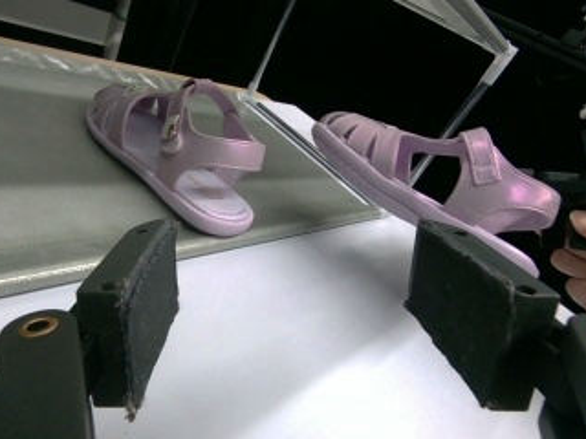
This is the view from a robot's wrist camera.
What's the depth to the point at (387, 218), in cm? About 44.7cm.
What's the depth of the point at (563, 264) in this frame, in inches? About 12.1in.
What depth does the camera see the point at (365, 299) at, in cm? About 30.0cm.
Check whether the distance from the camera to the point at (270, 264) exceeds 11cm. Yes.
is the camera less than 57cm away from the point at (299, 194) Yes.
